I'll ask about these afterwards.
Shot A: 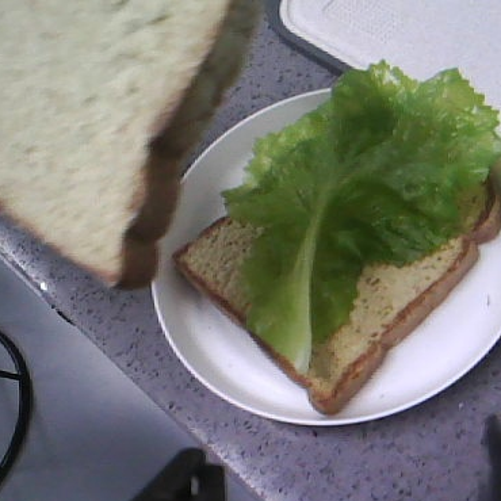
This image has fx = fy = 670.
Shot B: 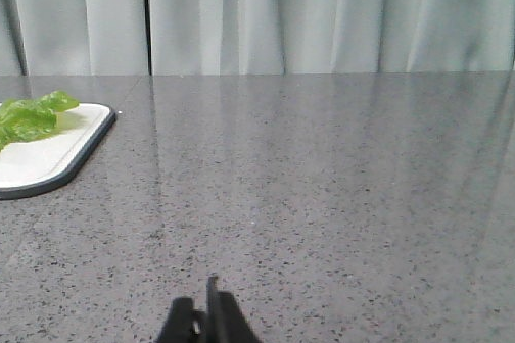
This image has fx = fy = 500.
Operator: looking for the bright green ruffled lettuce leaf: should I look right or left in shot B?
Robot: left
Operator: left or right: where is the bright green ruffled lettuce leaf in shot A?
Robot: right
